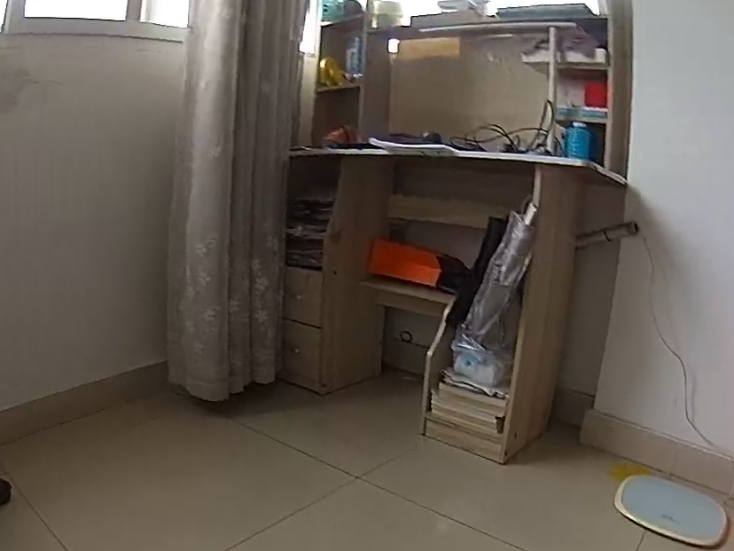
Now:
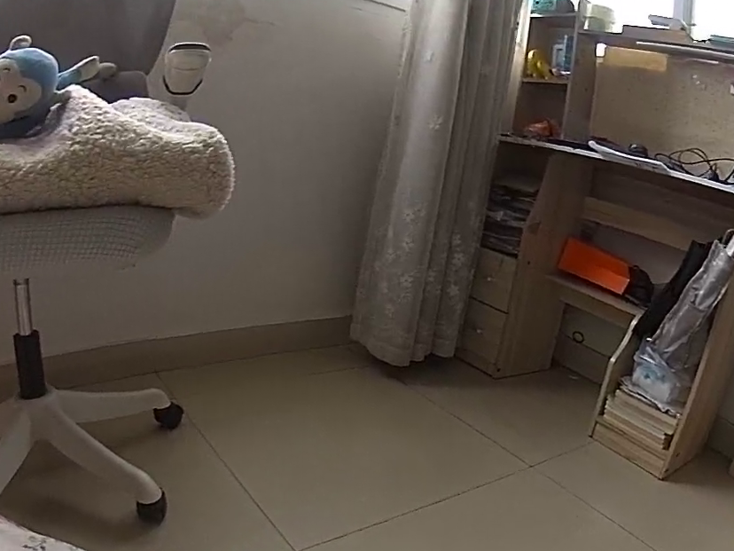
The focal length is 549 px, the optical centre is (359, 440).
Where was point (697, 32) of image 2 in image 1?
[488, 8]
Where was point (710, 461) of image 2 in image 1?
[557, 434]
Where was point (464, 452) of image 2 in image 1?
[287, 477]
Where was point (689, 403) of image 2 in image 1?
[514, 381]
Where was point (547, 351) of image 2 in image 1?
[374, 357]
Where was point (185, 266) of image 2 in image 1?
out of view
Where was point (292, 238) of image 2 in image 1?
[98, 292]
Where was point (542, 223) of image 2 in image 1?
[343, 230]
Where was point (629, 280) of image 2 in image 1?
[441, 270]
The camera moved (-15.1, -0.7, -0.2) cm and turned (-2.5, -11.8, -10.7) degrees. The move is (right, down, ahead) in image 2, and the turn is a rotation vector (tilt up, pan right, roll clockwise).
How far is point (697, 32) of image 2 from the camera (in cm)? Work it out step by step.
In image 1: (488, 8)
Lens distortion: too large to triangulate
Estimated depth ≈ 106.6 cm
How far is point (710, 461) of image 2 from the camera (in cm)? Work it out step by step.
In image 1: (557, 434)
Lens distortion: too large to triangulate
Estimated depth ≈ 130.8 cm
